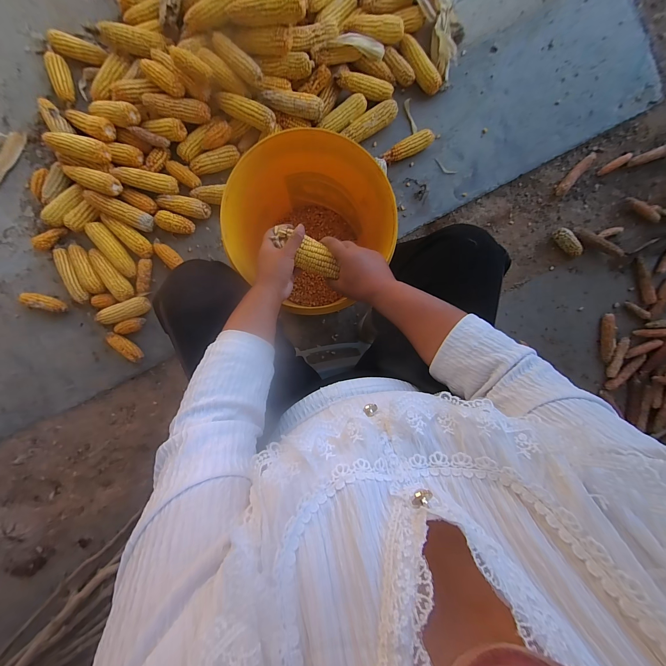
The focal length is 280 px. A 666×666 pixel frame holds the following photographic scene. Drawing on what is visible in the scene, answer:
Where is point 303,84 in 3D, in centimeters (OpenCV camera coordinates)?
(-7.7, -65.8, 74.3)

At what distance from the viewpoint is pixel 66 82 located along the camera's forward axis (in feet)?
2.424

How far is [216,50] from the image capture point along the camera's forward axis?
26.37 inches

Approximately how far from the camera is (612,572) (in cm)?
14.8

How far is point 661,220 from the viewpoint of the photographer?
0.794m

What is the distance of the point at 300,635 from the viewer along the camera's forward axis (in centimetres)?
14.5

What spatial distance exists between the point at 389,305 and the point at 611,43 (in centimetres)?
111.5

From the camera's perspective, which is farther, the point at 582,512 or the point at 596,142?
the point at 596,142

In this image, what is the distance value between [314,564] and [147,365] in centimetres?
86.2

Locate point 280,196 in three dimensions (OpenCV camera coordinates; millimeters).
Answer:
(-122, -318, 653)

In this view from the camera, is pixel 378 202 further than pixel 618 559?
Yes

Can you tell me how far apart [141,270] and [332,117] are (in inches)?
26.29

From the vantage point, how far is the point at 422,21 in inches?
29.77

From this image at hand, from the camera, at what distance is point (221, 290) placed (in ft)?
1.515

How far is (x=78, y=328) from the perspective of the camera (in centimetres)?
81.6

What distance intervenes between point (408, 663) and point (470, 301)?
15.94 inches

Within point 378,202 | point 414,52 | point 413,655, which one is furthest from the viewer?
point 414,52

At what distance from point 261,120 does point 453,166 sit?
1.789ft

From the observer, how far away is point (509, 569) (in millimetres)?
153

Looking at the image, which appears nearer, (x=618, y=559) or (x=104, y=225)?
(x=618, y=559)

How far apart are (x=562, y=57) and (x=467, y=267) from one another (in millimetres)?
911

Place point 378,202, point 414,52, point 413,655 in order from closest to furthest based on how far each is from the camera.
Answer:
point 413,655 → point 378,202 → point 414,52

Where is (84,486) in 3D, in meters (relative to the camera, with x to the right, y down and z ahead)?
(-0.769, 0.476, 0.868)
